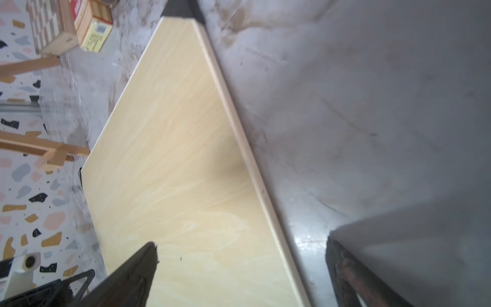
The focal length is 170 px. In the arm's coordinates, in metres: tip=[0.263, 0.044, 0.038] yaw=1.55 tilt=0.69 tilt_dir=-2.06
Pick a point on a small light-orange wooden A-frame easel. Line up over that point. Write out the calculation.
Small light-orange wooden A-frame easel: at (57, 152)
Spot straight below the gripper: (267, 226)
Gap right in the picture ~ -0.390 m
Gap up in the picture ~ 0.012 m
Picture right, in the arm's axes = (cos(yaw), sin(yaw)) = (cos(1.55), sin(1.55)) = (0.021, 1.000)
Picture up, in the arm's axes = (-sin(yaw), cos(yaw)) = (-1.000, 0.021)
Move = gap right * picture right + gap up * picture up = -0.390 * (0.021, 1.000) + 0.012 * (-1.000, 0.021) = (-0.020, -0.390) m
New position = tip + move = (0.263, 0.044) + (-0.020, -0.390) = (0.243, -0.346) m
Distance to move = sqrt((-0.020)**2 + (-0.390)**2) = 0.391 m
Lined up before the move (within 0.02 m)? 0.391 >= 0.02, so no
